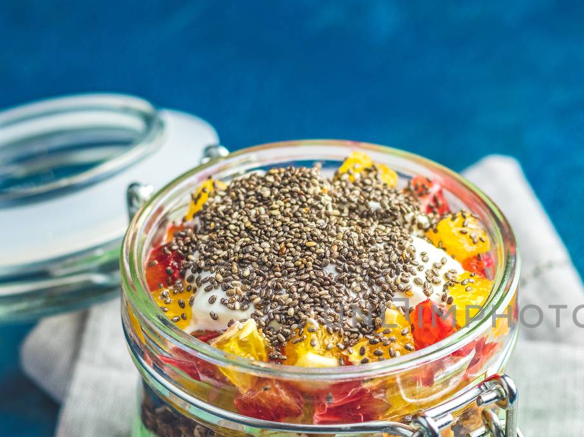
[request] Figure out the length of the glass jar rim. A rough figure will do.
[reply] I make the glass jar rim about 10 cm.
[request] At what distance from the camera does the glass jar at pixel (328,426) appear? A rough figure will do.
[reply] Roughly 40 cm.
